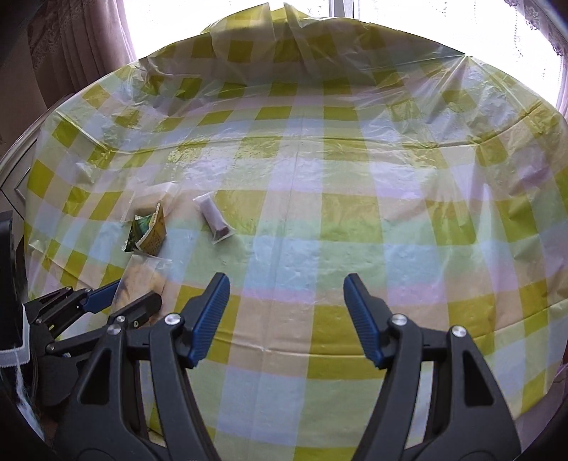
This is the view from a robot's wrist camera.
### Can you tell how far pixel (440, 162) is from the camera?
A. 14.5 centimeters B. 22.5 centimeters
B

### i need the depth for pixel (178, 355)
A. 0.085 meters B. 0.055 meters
B

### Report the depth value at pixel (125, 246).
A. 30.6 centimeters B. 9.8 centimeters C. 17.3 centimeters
C

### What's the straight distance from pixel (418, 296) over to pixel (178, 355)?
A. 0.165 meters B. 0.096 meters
A

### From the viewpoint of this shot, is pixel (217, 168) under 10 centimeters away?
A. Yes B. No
B

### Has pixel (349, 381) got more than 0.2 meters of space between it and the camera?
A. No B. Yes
A

